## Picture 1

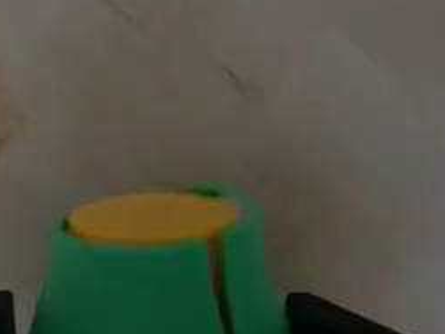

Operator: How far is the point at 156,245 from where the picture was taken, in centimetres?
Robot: 9.0
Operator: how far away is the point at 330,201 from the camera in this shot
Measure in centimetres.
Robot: 12.6
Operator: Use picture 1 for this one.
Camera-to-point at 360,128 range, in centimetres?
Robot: 12.6
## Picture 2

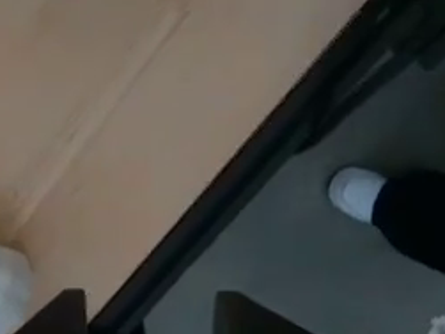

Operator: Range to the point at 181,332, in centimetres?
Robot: 132.3
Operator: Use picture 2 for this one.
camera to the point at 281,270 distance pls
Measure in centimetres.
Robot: 132.3
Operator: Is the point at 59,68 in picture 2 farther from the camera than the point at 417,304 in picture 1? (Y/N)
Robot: Y
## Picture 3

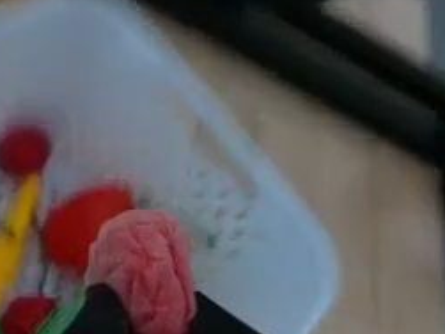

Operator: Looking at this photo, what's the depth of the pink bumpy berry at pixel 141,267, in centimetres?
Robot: 9.5
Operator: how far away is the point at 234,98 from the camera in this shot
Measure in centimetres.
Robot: 38.0
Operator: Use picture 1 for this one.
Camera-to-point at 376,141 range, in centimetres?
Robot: 12.7
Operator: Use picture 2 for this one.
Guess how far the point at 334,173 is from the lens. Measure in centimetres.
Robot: 126.2
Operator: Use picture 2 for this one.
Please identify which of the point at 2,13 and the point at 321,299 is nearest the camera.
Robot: point at 2,13
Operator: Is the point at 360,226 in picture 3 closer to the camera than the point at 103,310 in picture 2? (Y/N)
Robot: N
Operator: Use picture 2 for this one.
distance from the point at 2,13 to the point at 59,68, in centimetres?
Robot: 3.1
